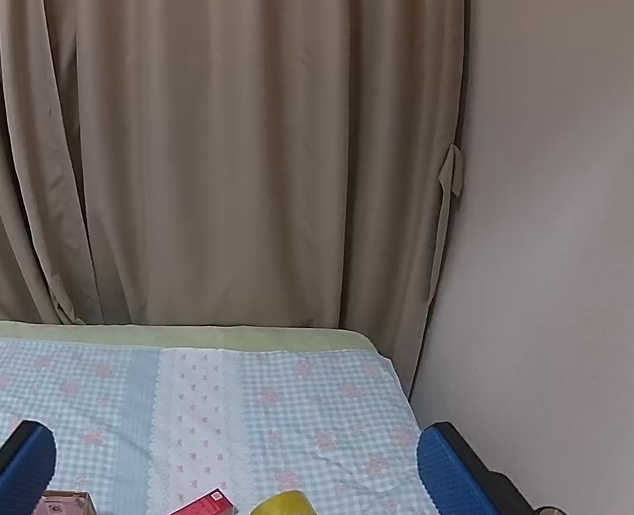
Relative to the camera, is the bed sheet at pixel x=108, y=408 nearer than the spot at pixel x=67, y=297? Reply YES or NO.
YES
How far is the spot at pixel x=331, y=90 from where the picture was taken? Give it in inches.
Roughly 34.1 inches from the viewpoint.
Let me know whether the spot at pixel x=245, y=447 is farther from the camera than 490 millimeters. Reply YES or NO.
YES
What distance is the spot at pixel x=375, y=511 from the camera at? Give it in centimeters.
Maybe 56.7 centimeters.
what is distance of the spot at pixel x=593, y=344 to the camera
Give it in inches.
The spot at pixel x=593, y=344 sits about 22.0 inches away.
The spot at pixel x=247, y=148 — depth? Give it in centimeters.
Depth: 87.3 centimeters.
